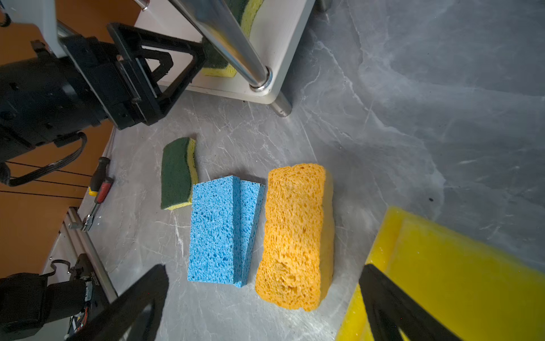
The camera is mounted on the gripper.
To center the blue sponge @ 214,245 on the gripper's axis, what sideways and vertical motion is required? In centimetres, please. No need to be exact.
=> left: 6 / down: 11
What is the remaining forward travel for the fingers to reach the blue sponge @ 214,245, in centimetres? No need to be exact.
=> 11
